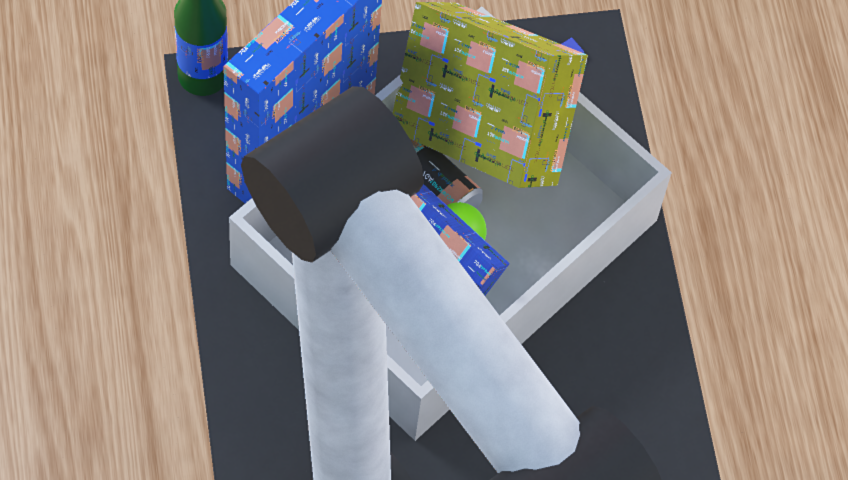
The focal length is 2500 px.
What distance separates the point at (498, 244) from the camera (m)? Answer: 2.89 m
please estimate depth for the box at (488, 93)
[m] Answer: 2.76 m
How far is the point at (382, 215) from where the picture was taken (m)? Answer: 2.03 m
Roughly how much farther back than the point at (484, 361) is the point at (529, 301) (m)? Answer: 0.70 m
What distance is the point at (795, 199) from the camera at (m)? Answer: 3.93 m
Depth reading at the point at (747, 46) (m)? Answer: 4.05 m
